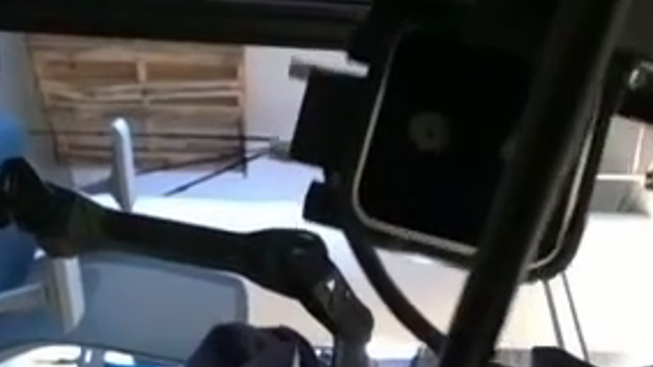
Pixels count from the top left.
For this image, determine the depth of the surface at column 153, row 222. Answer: ~72 cm
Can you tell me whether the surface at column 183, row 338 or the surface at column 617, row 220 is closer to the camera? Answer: The surface at column 183, row 338
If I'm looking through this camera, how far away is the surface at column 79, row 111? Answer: ~390 cm
